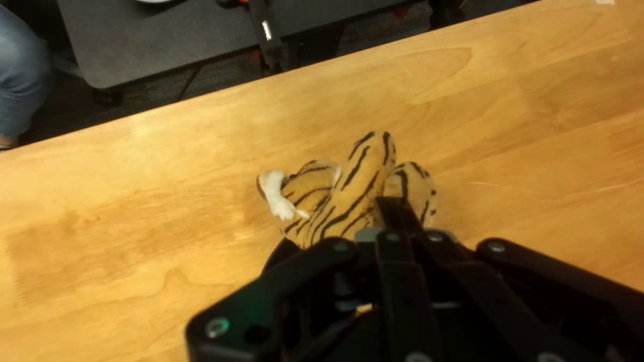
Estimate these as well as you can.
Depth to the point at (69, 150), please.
Roughly 352 mm.
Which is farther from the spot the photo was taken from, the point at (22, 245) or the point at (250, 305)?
The point at (22, 245).
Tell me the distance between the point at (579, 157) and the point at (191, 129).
Roughly 407 mm.
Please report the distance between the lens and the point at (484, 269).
Roughly 101 mm.
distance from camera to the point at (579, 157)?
Roughly 397 mm.
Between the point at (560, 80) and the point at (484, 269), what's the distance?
Roughly 393 mm.
